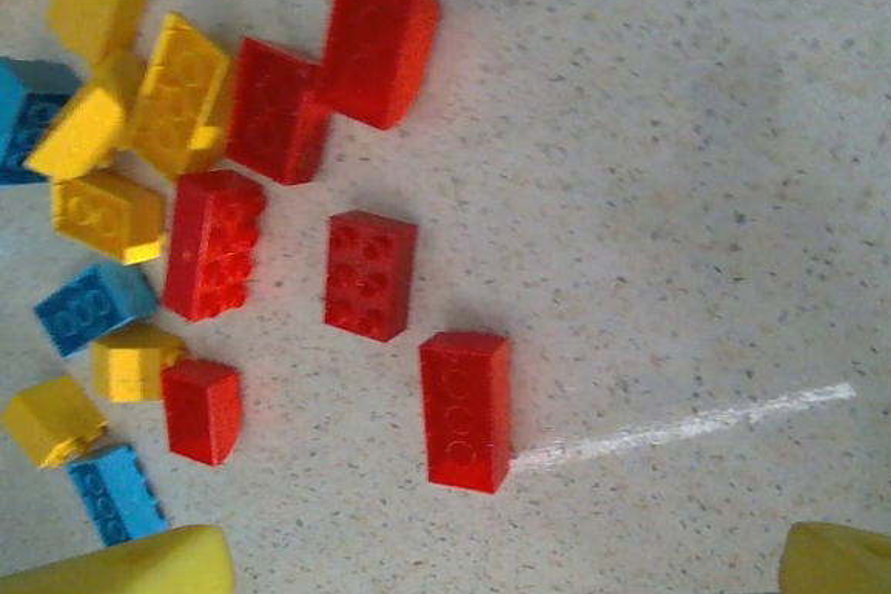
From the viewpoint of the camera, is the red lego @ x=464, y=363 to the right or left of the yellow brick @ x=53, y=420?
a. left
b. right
b. right
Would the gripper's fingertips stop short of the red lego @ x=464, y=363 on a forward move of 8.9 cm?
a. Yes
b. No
a. Yes
